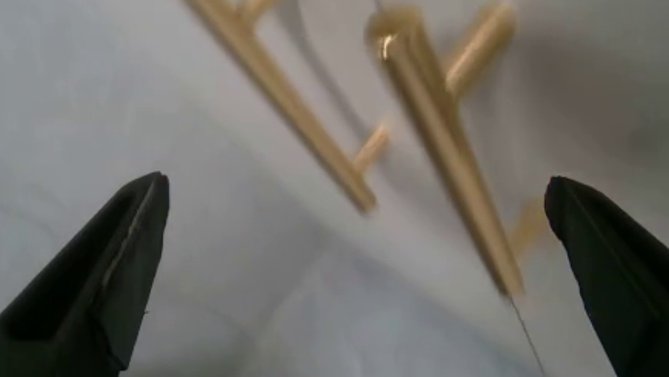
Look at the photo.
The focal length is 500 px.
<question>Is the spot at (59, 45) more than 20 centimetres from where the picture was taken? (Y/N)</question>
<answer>Y.</answer>
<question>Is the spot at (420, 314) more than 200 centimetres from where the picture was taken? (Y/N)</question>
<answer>N.</answer>
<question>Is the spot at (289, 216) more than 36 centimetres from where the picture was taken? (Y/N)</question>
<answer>Y.</answer>
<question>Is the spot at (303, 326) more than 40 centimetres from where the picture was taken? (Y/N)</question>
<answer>Y.</answer>
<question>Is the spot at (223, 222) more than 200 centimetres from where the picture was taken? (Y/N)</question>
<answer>N.</answer>
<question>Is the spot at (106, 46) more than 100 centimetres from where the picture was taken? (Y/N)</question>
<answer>N.</answer>
